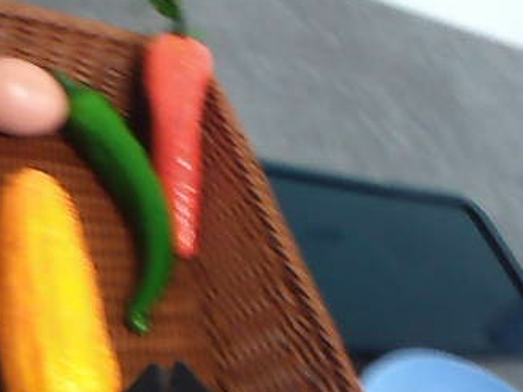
**Supposing the image were spun a quarter turn four times, would the red-orange carrot lie to the left or right of the glossy orange-yellow bumpy corn cob?**
right

**If the arm must approach the red-orange carrot from the side without crossing over the glossy orange-yellow bumpy corn cob in the image, should it come from the right or left?**
right

**If this image loads line by line from the top down, which of the red-orange carrot or the glossy orange-yellow bumpy corn cob appears on screen first?**
the red-orange carrot

